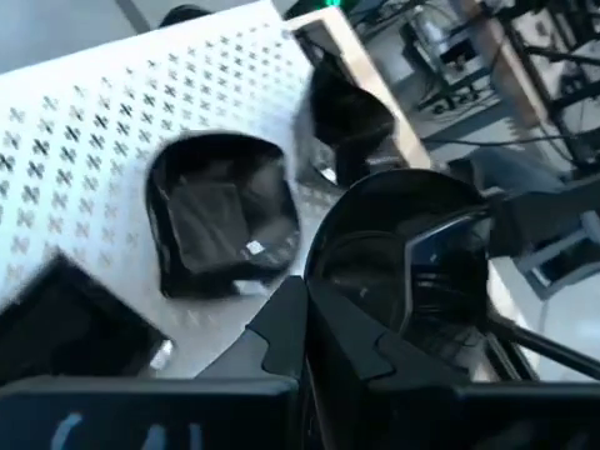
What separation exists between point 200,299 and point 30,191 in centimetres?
7.9

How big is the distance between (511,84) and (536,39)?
242mm

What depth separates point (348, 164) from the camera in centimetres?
25.8

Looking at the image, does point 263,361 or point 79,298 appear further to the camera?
point 79,298

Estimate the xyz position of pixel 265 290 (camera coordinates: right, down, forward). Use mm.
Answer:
(-17, 32, 198)

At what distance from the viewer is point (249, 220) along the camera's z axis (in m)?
0.182

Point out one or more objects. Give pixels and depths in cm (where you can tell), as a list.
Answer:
- square plate (46, 338): 13.1 cm
- round black plate (408, 268)

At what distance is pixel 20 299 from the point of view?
13.0 cm

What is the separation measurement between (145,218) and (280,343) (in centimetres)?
12.1

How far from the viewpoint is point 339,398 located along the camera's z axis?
0.074m

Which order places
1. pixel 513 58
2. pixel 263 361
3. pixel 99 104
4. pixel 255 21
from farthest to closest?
pixel 513 58, pixel 255 21, pixel 99 104, pixel 263 361

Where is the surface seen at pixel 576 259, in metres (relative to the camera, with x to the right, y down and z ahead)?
(1.196, 0.150, 1.822)

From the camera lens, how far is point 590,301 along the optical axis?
2.822 meters

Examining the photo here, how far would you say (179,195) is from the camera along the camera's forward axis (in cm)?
15.9

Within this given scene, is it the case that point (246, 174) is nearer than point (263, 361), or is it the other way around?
point (263, 361)

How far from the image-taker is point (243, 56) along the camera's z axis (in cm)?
22.4

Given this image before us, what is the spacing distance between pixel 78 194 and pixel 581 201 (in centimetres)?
55.6

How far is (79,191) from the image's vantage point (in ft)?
0.502
